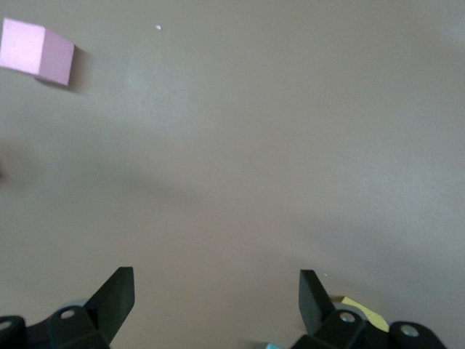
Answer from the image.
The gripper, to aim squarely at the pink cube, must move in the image up.
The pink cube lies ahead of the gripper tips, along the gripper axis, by 9.1 inches.
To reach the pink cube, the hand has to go left.
